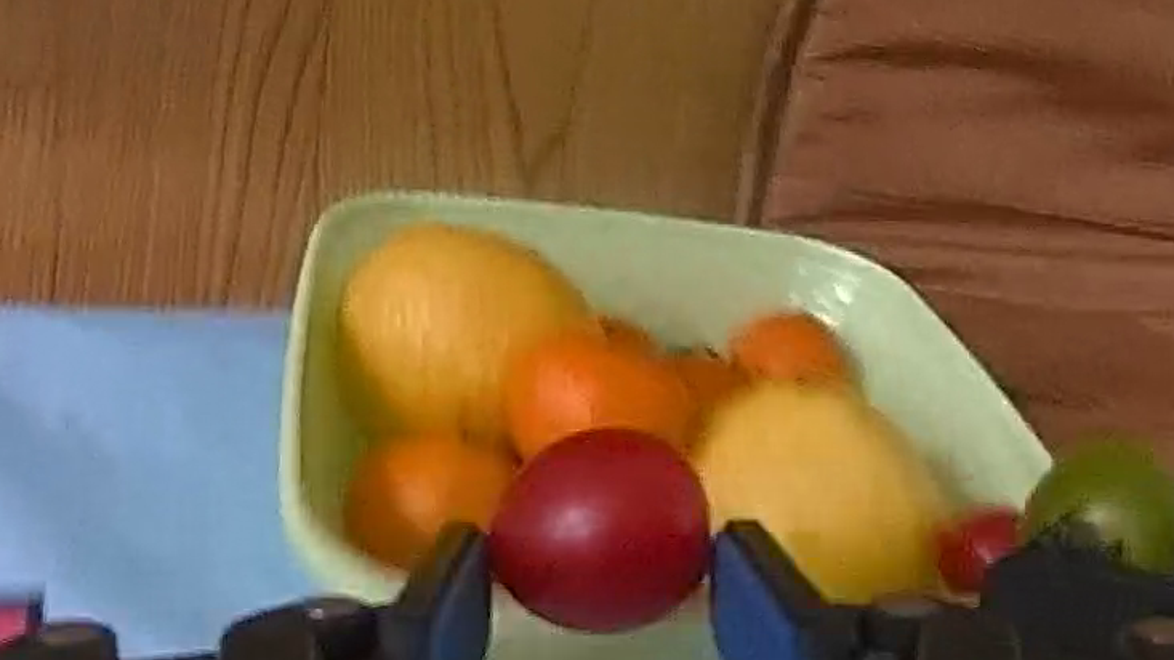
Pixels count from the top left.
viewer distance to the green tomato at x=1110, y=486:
169 millimeters
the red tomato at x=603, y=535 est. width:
28 millimeters
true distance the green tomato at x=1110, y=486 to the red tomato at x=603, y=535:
80 millimeters
